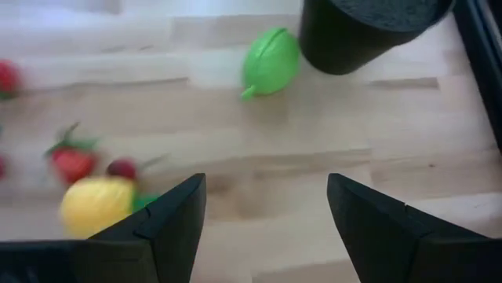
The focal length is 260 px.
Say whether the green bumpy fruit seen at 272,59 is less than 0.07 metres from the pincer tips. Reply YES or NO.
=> NO.
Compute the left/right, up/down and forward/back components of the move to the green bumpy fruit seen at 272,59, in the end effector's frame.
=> 0.009 metres to the right, then 0.043 metres up, then 0.144 metres forward.
